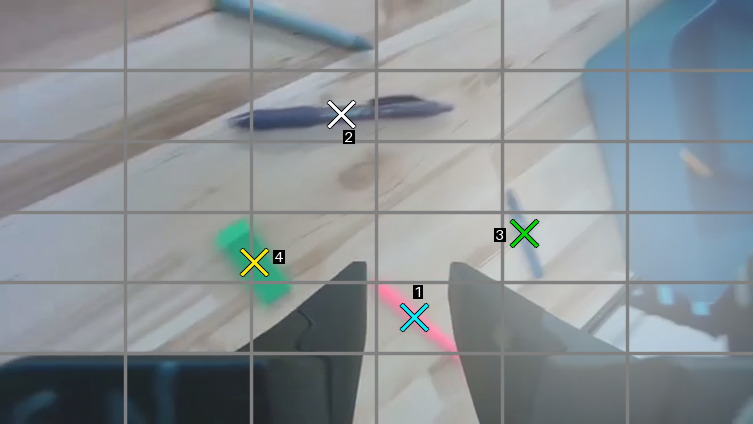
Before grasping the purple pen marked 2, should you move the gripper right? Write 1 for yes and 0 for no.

0

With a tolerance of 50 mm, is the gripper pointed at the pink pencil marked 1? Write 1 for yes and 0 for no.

0

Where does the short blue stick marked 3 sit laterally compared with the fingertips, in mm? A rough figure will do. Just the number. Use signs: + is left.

-110

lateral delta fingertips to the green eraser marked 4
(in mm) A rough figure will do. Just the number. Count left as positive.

79

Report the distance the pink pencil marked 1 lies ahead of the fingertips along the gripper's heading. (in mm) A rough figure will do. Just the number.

134

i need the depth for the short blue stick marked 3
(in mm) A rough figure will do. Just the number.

314

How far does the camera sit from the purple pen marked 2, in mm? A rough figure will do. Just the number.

220

